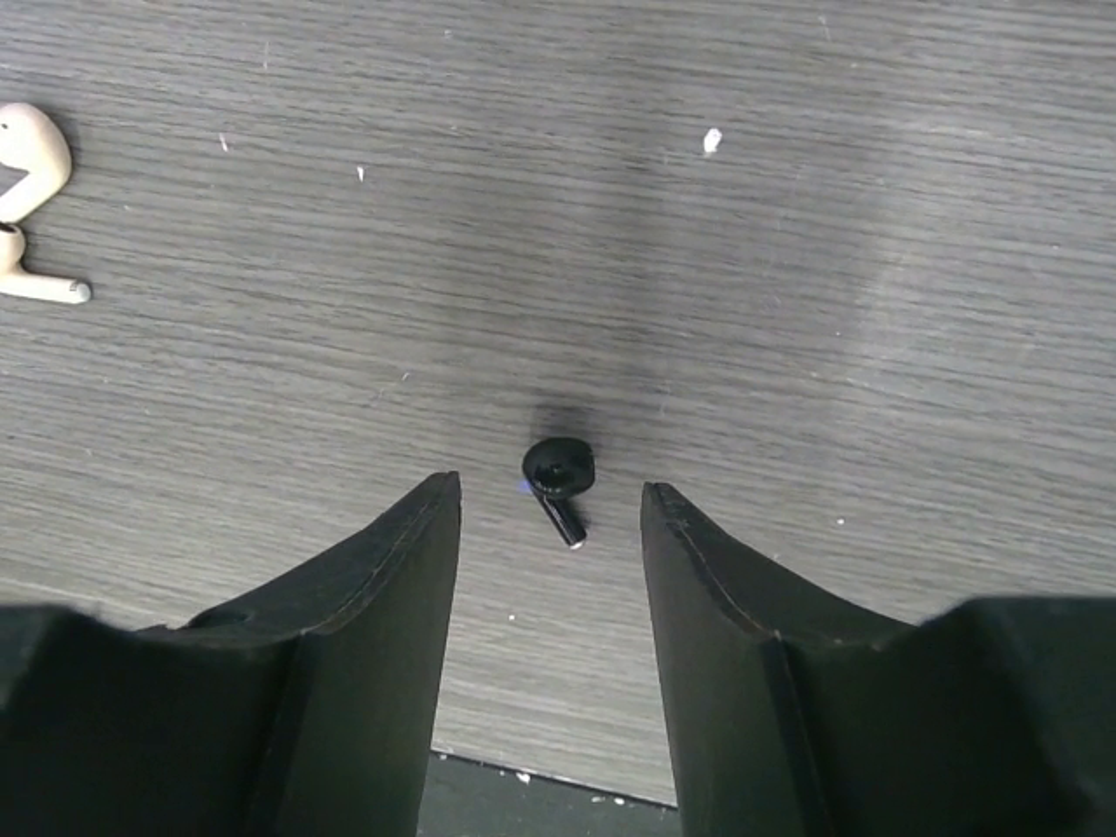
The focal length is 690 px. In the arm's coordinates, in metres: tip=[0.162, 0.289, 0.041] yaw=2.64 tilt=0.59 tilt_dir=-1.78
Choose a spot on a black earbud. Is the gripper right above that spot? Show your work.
Black earbud: at (560, 471)
Spot straight below the gripper: (562, 471)
Offset right in the picture: about -0.001 m
Offset up in the picture: about 0.000 m
Picture right, in the arm's axes = (cos(yaw), sin(yaw)) = (cos(2.64), sin(2.64)) = (-0.877, 0.481)
Picture up, in the arm's axes = (-sin(yaw), cos(yaw)) = (-0.481, -0.877)
Move = offset right * picture right + offset up * picture up = -0.001 * (-0.877, 0.481) + 0.000 * (-0.481, -0.877) = (0.001, 0.000) m
Target = tip + move = (0.162, 0.289) + (0.001, 0.000) = (0.163, 0.289) m
Length of the move = sqrt(0.001^2 + 0.000^2) = 0.001 m
Lined up (within 0.02 m)? 0.001 < 0.02, so yes
